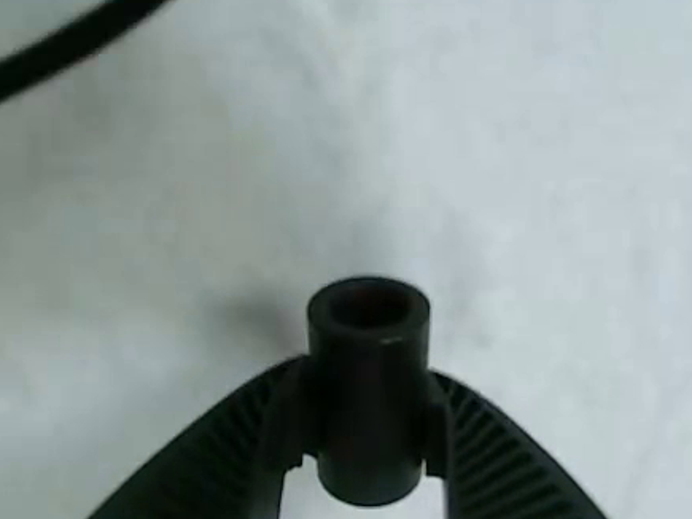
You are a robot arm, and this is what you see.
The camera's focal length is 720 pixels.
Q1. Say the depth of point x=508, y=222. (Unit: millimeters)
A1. 136 mm from the camera.

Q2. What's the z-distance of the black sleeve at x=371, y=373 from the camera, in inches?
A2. Roughly 4 in from the viewpoint.

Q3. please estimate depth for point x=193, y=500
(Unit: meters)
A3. 0.09 m, roughly.

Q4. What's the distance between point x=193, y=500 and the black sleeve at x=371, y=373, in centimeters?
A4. Roughly 3 cm in a straight line.

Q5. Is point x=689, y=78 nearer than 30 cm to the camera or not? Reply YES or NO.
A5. YES

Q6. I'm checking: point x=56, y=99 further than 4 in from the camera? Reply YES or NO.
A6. YES

